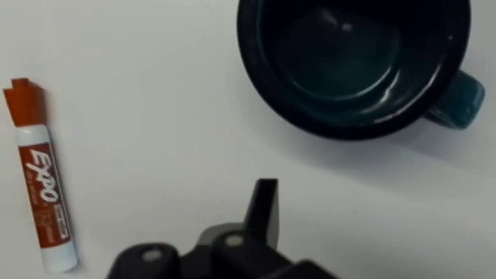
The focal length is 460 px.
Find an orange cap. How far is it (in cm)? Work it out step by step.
Location: (23, 94)
Opposite edges: (22, 77), (27, 125)
Size in pixels = √((27 - 22)² + (125 - 77)²) = 48 px
Real size ≈ 2.8 cm
Distance = focal length · real size / size in pixels = 460 · 2.8 / 48 = 26.8 cm
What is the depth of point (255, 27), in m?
0.20
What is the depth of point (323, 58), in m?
0.28
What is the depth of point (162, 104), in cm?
28.4
